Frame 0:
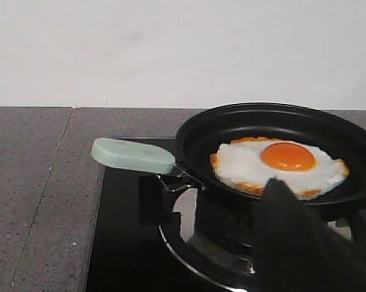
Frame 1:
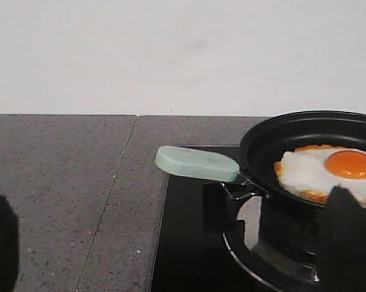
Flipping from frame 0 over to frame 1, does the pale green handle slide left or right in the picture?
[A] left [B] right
B
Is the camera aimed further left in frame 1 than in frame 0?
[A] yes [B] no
A
